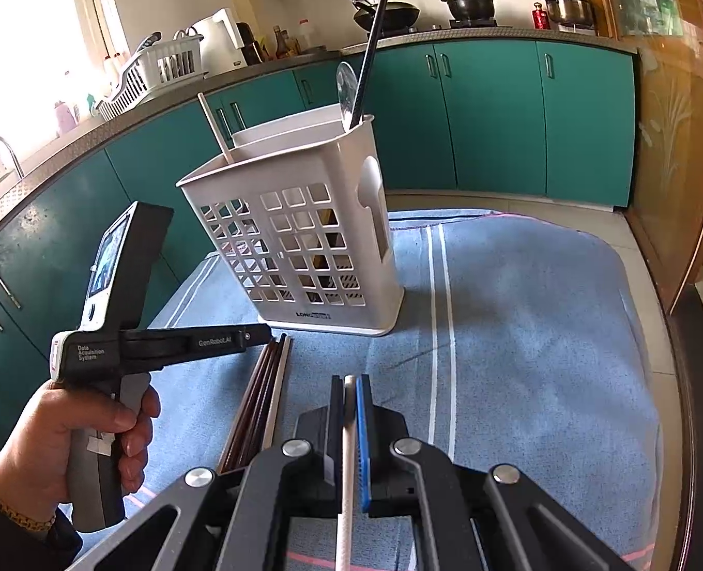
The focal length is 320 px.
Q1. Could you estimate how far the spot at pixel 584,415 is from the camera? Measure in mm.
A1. 147 mm

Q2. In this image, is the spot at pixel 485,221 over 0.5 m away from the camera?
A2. no

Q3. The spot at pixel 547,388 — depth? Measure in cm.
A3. 17.2 cm

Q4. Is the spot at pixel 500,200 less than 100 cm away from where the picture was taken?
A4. no

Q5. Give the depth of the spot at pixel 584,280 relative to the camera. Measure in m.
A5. 0.224 m

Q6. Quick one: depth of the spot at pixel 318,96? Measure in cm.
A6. 106.7 cm

